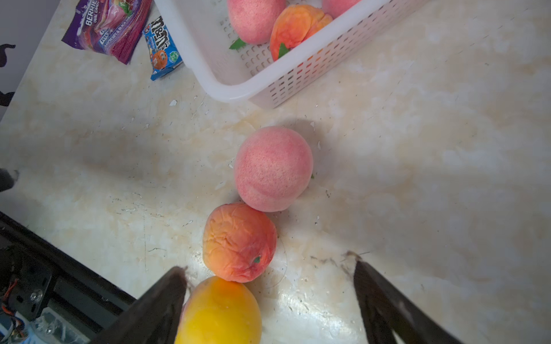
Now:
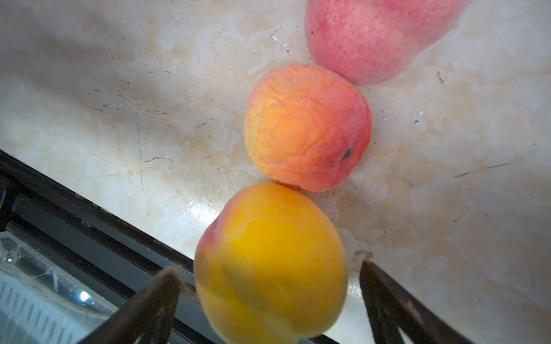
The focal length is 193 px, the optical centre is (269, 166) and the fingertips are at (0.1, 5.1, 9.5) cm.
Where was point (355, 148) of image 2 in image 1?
[259, 258]
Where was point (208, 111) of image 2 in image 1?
[189, 215]
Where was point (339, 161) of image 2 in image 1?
[248, 268]
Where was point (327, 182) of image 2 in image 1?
[245, 278]
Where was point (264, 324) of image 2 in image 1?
out of view
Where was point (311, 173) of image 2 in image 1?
[232, 277]
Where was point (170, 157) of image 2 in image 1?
[164, 248]
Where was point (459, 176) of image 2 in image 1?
[343, 260]
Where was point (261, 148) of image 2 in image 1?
[207, 261]
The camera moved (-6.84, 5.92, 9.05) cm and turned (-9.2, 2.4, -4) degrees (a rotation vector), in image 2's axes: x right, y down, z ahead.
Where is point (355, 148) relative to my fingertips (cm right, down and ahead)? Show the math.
In image 1: (259, 258)
Lens distortion: small
Corrected for the turn = (259, 258) rotated by (9.2, -2.4, 4) degrees = (247, 222)
Parallax in x = 247 - 355 = -108 px
Pixels from centre = 247 - 269 = -22 px
Depth = (focal length * move right - pixels from centre * move ahead) / parallax = (193 * (-6.84) - (-22) * 9.05) / (-108) = (-1320.12 - (-199.1)) / (-108) = -1121.02 / (-108) = 10.4 cm
Right of the camera = (x - centre x) * depth / focal length = (355 - 269) * 10.4 / 193 = 4.6 cm
Down from the camera = (y - centre y) * depth / focal length = (148 - 166) * 10.4 / 193 = -1.0 cm
Offset = (right, down, depth) - fingertips = (4.6, -1.0, 10.4) - (0.1, 5.1, 9.5) = (4.5, -6.1, 0.9) cm
Would closing now pinch that exact spot? no
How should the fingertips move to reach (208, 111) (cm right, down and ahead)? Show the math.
In image 1: (189, 215)
Lens distortion: small, but non-square pixels can throw off triangulation
Estimated depth ≈ 17.8 cm
Right of the camera ≈ -5.6 cm
Down from the camera ≈ -4.8 cm
Offset = (right, down, depth) - fingertips = (-5.6, -4.8, 17.8) - (0.1, 5.1, 9.5) = (-5.7, -9.9, 8.3) cm
Would closing now pinch that exact spot? no
